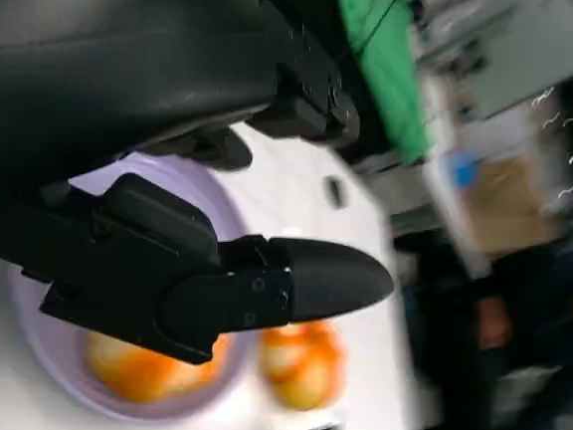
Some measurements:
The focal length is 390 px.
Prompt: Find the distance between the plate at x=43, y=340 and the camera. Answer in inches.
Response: It's roughly 7.6 inches from the lens.

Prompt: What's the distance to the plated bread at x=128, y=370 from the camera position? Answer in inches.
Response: 8.8 inches.

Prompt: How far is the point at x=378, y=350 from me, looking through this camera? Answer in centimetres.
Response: It's 52.6 centimetres away.

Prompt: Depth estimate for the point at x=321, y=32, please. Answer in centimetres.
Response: About 70.3 centimetres.

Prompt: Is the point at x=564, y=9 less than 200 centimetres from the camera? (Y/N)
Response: Y

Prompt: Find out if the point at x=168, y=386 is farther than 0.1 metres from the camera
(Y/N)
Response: Y

